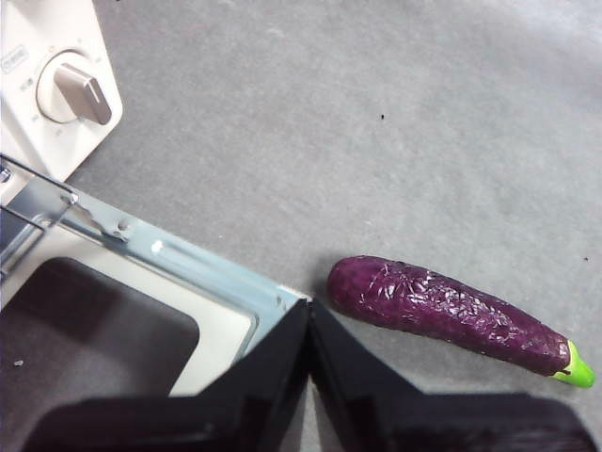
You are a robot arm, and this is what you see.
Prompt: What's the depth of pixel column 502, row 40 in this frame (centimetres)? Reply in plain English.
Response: The depth of pixel column 502, row 40 is 42.2 centimetres.

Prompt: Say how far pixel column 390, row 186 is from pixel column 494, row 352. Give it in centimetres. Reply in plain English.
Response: Pixel column 390, row 186 and pixel column 494, row 352 sit about 13.2 centimetres from each other.

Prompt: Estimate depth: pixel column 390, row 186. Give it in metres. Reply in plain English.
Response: Relative to the camera, pixel column 390, row 186 sits at a depth of 0.318 metres.

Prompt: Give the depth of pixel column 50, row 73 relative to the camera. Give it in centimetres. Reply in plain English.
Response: Pixel column 50, row 73 has a depth from the camera of 20.0 centimetres.

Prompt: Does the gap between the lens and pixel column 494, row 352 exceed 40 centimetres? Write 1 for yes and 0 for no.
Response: 0

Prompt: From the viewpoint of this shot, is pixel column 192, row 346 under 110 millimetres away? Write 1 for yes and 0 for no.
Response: 0

